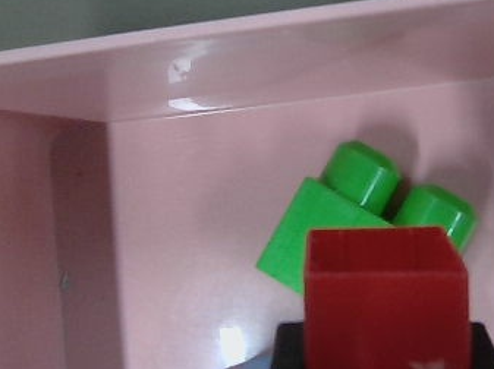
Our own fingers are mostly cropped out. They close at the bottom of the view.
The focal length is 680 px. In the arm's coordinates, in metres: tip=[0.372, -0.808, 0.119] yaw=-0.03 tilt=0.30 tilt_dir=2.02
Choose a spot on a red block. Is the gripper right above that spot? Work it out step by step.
Red block: pixel (387, 317)
Spot straight below the gripper: (380, 363)
Error right in the image ≈ 0.005 m
Error up in the image ≈ 0.015 m
Image right, in the arm's axes = (cos(yaw), sin(yaw)) = (cos(-0.03), sin(-0.03)) = (1.000, -0.030)
Image up, in the arm's axes = (-sin(yaw), cos(yaw)) = (0.030, 1.000)
Move = error right * image right + error up * image up = 0.005 * (1.000, -0.030) + 0.015 * (0.030, 1.000) = (0.005, 0.015) m
New position = tip + move = (0.372, -0.808) + (0.005, 0.015) = (0.377, -0.793) m
Length of the move = sqrt(0.005^2 + 0.015^2) = 0.016 m
Lined up (within 0.02 m)? 0.016 < 0.02, so yes
